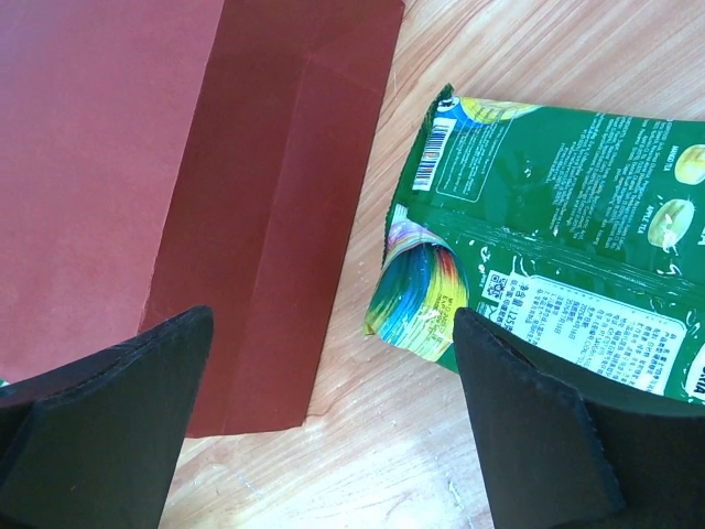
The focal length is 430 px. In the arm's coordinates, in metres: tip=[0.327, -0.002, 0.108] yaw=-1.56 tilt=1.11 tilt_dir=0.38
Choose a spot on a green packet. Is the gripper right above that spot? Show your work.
Green packet: at (554, 220)
Going straight down, the gripper lands at: (416, 317)
Error right in the image ≈ 0.061 m
Error up in the image ≈ 0.038 m
Image right, in the arm's axes = (cos(yaw), sin(yaw)) = (cos(-1.56), sin(-1.56)) = (0.011, -1.000)
Image up, in the arm's axes = (-sin(yaw), cos(yaw)) = (1.000, 0.011)
Move = error right × image right + error up × image up = 0.061 × (0.011, -1.000) + 0.038 × (1.000, 0.011) = (0.039, -0.061) m
Goal = tip + move = (0.327, -0.002) + (0.039, -0.061) = (0.366, -0.063) m
Distance to move = √(0.039² + (-0.061)²) = 0.072 m
Lined up (within 0.02 m)? 0.072 ≥ 0.02, so no
